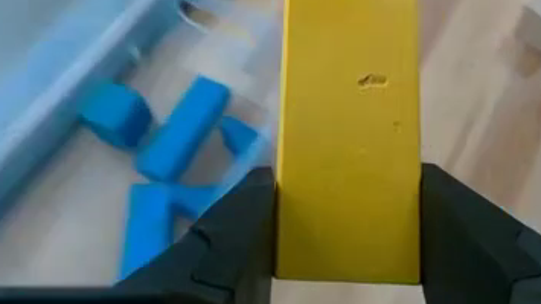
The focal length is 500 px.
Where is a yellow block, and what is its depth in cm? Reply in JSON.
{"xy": [348, 240], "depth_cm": 9.1}
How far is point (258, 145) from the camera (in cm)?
28.5
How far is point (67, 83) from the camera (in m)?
0.31
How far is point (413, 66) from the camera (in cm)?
9.8
